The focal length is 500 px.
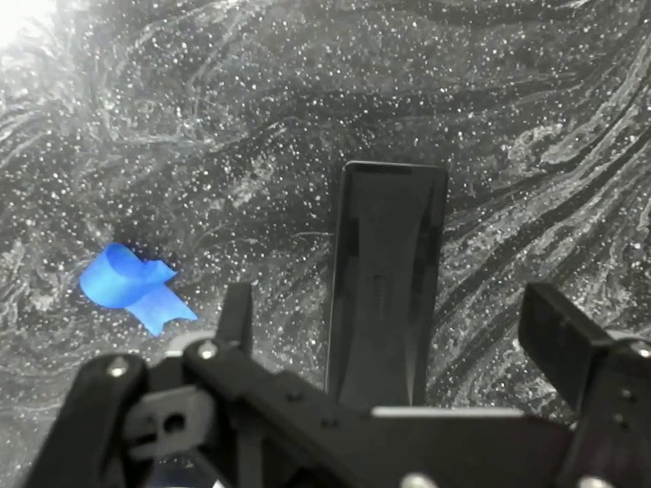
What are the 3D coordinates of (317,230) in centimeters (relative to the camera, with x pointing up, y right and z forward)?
(0.7, -0.5, 25.3)

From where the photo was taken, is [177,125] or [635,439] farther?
[177,125]

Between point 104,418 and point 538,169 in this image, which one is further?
point 538,169

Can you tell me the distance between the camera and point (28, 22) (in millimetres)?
232

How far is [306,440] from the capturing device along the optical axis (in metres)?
0.08

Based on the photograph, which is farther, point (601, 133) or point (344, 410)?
point (601, 133)

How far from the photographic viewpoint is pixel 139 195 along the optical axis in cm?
24.7

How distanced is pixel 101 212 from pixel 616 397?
231 mm

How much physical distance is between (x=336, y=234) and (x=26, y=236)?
160 mm

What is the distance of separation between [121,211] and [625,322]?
0.26m

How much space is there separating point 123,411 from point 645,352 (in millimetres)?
114

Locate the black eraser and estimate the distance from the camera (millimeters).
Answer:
(387, 257), 254 millimeters

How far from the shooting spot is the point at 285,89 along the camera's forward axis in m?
0.24

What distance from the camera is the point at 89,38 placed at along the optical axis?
23.4cm

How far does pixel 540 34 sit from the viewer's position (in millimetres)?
241

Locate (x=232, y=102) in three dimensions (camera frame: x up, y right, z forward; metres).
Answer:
(0.070, -0.045, 0.241)

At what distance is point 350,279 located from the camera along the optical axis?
255 mm

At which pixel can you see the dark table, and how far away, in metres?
(234, 123), 0.243 metres

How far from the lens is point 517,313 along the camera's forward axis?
0.863 feet
